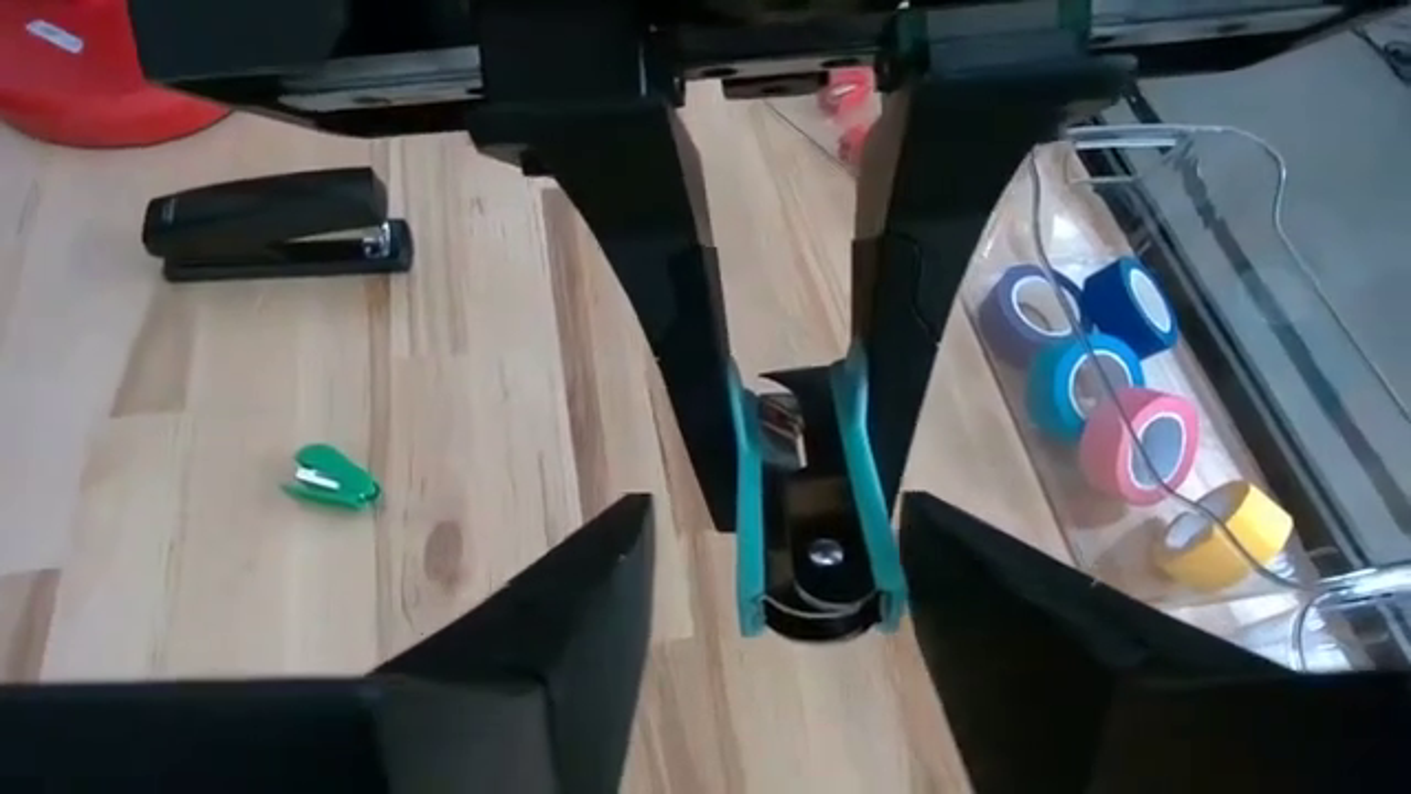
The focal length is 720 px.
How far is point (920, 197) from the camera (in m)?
0.110
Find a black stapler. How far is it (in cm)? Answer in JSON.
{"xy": [292, 223], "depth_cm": 36.5}
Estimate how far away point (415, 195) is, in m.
0.433
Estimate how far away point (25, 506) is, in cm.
31.7
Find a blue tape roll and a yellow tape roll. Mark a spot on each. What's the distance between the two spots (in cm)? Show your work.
Blue tape roll: pixel (1070, 389), depth ≈ 39.4 cm
Yellow tape roll: pixel (1202, 561), depth ≈ 35.0 cm
Gap across the image ≈ 9.6 cm
Depth gap = 39.4 - 35.0 = 4.4 cm
Straight-line distance = √(gap across the image² + depth gap²) = √(9.6² + 4.4²) = 10.6 cm
